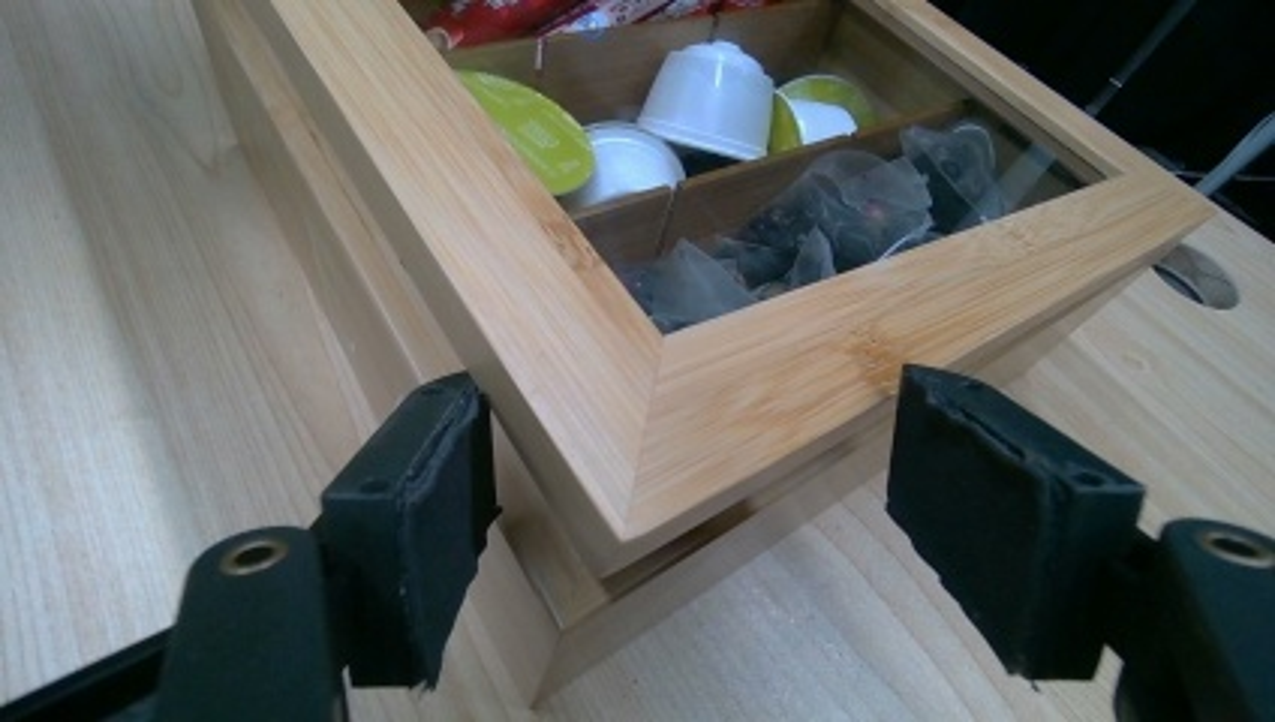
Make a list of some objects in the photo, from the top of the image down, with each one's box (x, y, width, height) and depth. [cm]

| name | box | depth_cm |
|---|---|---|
| wooden box | [195, 0, 1014, 695] | 9.6 |
| clear plastic wrapped item | [899, 120, 108, 115] | 20.3 |
| clear plastic wrapped item | [740, 150, 192, 124] | 18.8 |
| clear plastic wrapped item | [619, 241, 136, 93] | 14.5 |

